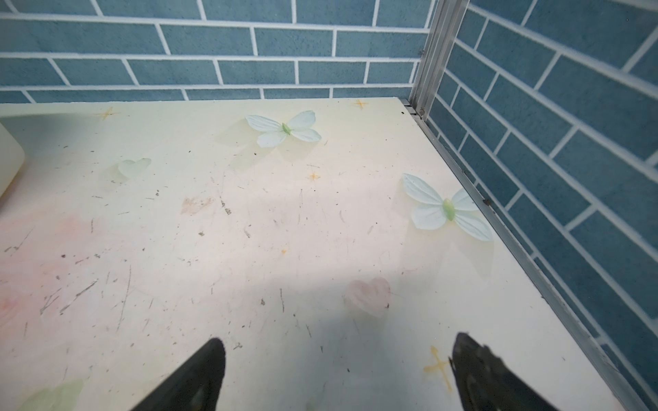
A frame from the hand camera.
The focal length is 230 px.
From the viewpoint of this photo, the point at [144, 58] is 34 centimetres away.
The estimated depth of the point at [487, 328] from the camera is 19 centimetres.
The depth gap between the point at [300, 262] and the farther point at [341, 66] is 19 centimetres.
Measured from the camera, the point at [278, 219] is 24 centimetres away.
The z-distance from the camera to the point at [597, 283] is 23 centimetres.
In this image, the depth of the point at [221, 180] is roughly 27 centimetres.
